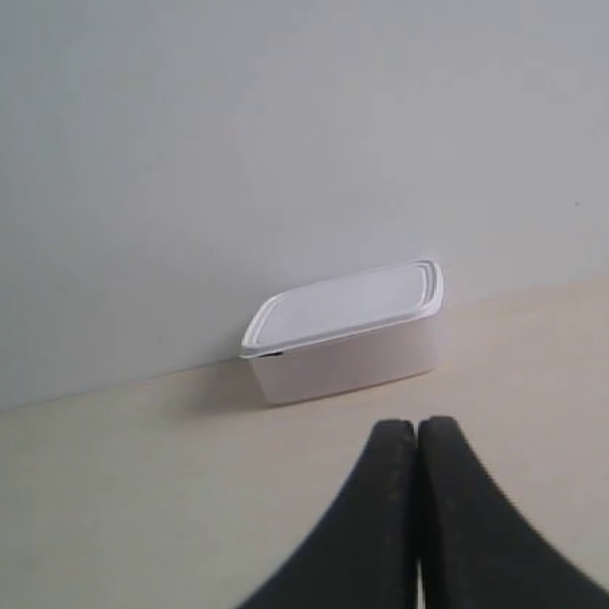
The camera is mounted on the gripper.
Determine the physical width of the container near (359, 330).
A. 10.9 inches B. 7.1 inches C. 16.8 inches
B
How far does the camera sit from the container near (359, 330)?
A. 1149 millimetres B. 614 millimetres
B
